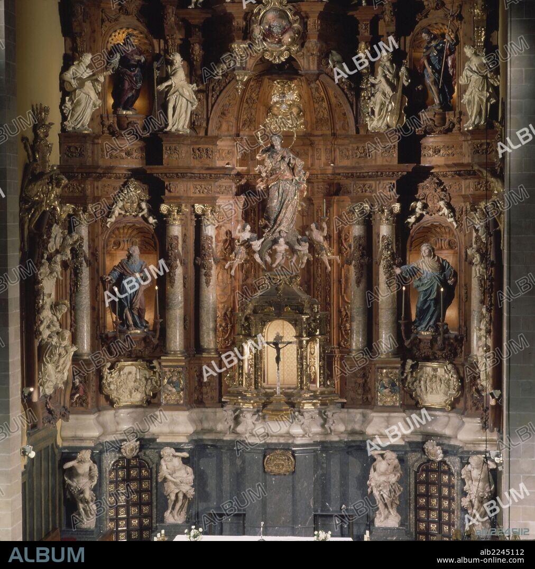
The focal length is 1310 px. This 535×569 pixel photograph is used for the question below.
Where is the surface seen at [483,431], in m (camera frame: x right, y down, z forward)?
(5.11, 3.48, 30.83)

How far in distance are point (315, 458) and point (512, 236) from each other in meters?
8.81

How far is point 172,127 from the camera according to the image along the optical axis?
32.3 meters

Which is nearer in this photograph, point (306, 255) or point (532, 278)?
point (532, 278)

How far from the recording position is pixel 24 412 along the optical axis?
28344mm

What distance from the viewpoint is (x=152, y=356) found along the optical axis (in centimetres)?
3316

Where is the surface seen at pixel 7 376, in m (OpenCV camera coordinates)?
(-5.29, 1.88, 26.58)

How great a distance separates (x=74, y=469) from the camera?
31125mm

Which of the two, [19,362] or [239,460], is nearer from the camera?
[19,362]

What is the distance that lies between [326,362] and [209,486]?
4.31 metres

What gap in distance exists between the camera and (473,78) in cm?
3058

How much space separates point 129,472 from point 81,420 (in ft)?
6.13

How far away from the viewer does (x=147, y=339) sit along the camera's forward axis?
3306 cm

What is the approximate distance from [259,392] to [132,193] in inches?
233

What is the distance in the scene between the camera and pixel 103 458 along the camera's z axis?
3189 centimetres

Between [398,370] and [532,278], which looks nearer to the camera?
[532,278]

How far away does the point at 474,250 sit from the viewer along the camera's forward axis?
30719mm

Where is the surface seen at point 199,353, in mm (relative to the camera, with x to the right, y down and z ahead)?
(-1732, 1752, 33031)

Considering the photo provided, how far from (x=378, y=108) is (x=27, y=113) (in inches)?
344

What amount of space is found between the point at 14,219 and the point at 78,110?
5.53m

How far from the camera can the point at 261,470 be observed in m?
32.0
